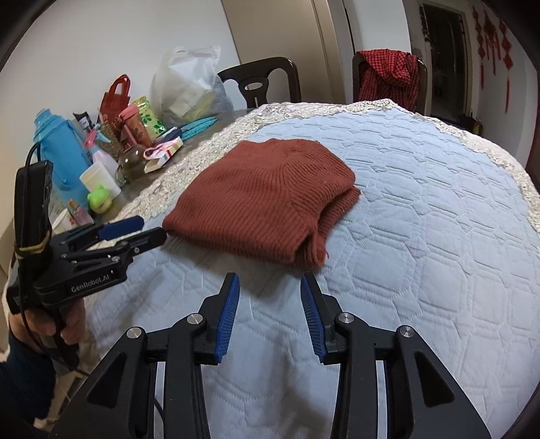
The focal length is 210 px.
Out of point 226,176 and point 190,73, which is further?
point 190,73

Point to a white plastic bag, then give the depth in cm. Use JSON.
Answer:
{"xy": [188, 91], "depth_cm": 63.8}

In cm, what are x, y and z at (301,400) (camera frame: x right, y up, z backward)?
(2.3, -11.5, -10.2)

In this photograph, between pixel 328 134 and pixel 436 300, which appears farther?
pixel 328 134

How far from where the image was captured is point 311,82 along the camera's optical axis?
883 mm

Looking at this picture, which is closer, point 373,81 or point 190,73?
point 190,73

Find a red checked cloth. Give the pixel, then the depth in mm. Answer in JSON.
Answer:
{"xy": [387, 77], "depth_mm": 606}

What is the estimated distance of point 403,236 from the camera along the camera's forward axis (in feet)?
0.557

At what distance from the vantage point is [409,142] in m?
0.278

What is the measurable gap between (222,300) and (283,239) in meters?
0.069

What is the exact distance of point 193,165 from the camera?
1.257 feet

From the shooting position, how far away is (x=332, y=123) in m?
0.377

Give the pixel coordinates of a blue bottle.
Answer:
(64,148)

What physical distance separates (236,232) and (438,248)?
7.55 inches

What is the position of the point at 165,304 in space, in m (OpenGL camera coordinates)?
(-0.101, -0.076, -0.177)

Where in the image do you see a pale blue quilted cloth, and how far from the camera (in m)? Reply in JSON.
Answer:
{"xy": [421, 209], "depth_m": 0.185}

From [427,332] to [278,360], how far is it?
0.115 metres

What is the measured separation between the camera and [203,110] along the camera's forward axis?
2.313ft

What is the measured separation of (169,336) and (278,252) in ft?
0.317

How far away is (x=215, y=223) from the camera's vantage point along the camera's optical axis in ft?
0.608

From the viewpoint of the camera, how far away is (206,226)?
188mm
